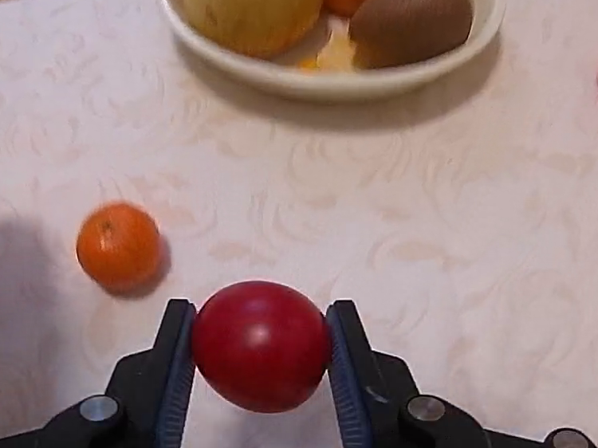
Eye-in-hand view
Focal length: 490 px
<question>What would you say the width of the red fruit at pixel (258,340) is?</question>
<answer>31 mm</answer>
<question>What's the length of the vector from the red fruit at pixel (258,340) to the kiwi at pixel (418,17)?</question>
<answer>173 mm</answer>
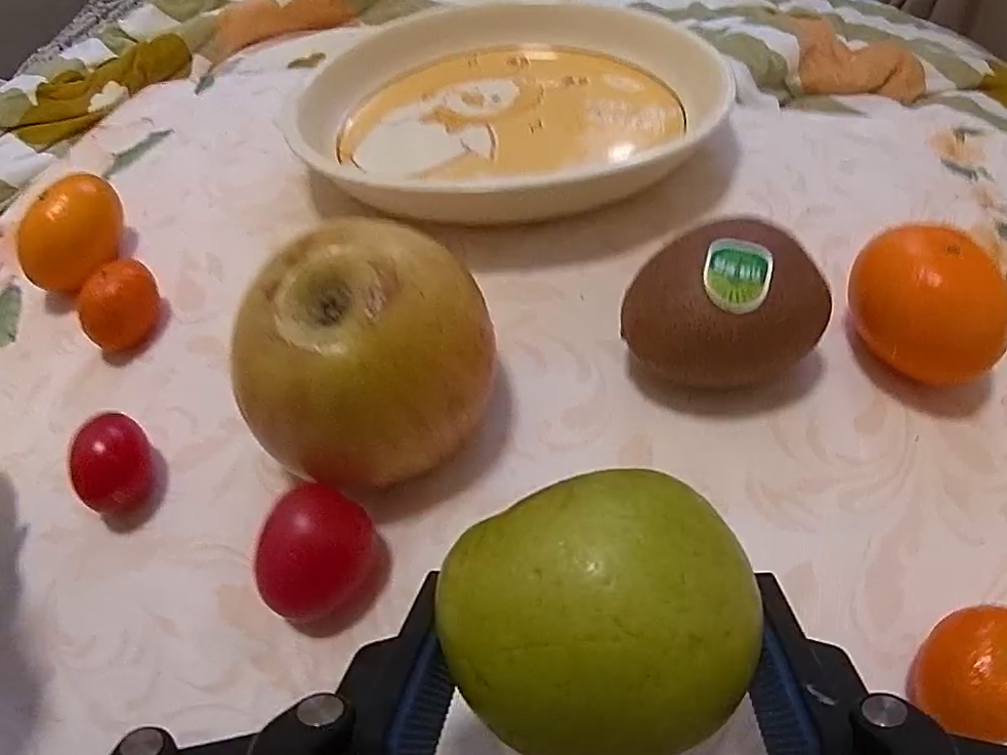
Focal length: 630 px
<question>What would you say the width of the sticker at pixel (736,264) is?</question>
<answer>18 mm</answer>
